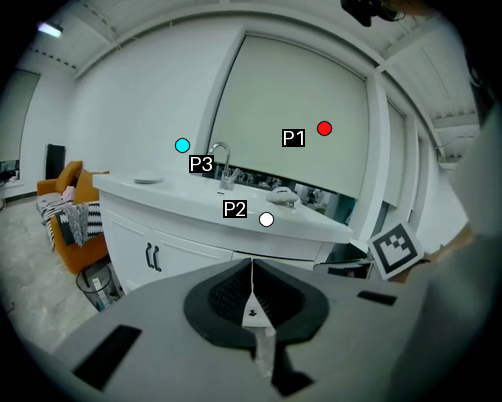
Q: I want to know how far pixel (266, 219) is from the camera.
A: about 0.300 meters
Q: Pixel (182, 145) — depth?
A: about 0.722 meters
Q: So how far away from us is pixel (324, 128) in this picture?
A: about 0.885 meters
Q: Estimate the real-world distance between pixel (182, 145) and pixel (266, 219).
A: about 0.799 meters
